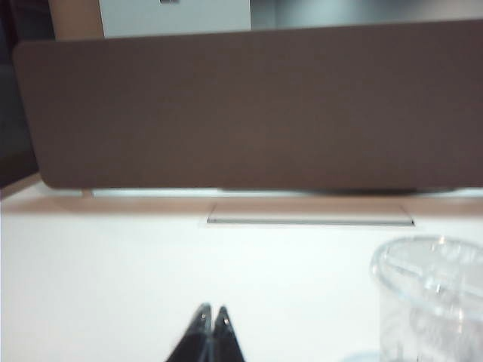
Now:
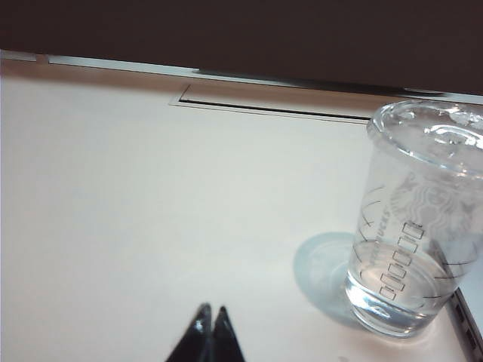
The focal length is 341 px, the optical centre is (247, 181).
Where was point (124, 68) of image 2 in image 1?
[158, 194]
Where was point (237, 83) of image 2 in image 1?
[259, 198]
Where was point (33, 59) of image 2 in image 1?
[79, 195]
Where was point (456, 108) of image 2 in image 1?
[447, 244]
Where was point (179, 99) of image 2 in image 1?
[207, 220]
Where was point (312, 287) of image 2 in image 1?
out of view
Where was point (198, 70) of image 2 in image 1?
[221, 189]
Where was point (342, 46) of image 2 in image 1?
[351, 159]
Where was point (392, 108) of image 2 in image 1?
[387, 247]
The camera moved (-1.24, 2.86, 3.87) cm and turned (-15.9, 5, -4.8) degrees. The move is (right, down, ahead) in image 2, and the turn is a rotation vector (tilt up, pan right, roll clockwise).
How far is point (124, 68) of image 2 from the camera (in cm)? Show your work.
In image 1: (158, 194)
Lens distortion: small
Without the rotation = (158, 194) rotated by (15.9, -5, 4.8) degrees = (125, 87)
Parallax in y = 87 − 68 = 19 px
Pixels from centre = 87 − 181 = -94 px
Depth = (focal length × move down − pixels from centre × move ahead) / parallax = (341 × 2.86 − (-94) × 3.87) / 19 = (975.26 − (-363.78)) / 19 = 1339.04 / 19 = 70.5 cm
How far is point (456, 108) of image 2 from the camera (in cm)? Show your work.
In image 1: (447, 244)
Lens distortion: small
Without the rotation = (447, 244) rotated by (15.9, -5, 4.8) degrees = (404, 162)
Parallax in y = 162 − 108 = 54 px
Pixels from centre = 162 − 181 = -19 px
Depth = (focal length × move down − pixels from centre × move ahead) / parallax = (341 × 2.86 − (-19) × 3.87) / 54 = (975.26 − (-73.53)) / 54 = 1048.79 / 54 = 19.4 cm
